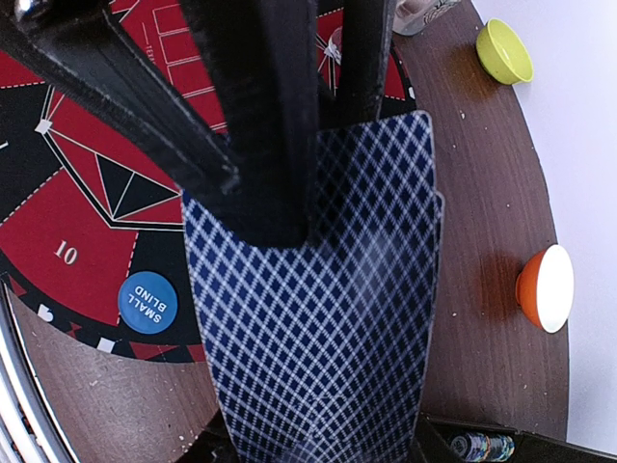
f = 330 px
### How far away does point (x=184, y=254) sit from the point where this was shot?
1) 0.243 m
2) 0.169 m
1)

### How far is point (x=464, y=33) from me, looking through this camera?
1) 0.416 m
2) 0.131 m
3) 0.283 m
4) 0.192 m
1)

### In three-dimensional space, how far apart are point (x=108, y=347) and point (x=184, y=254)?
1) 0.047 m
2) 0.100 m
2)

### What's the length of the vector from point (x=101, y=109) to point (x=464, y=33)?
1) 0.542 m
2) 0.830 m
1)

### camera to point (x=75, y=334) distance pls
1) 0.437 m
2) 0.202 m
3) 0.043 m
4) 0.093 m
2)

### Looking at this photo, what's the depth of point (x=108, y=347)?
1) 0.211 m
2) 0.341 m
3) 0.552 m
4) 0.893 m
1)

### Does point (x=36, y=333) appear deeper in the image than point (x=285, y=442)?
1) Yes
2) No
1)

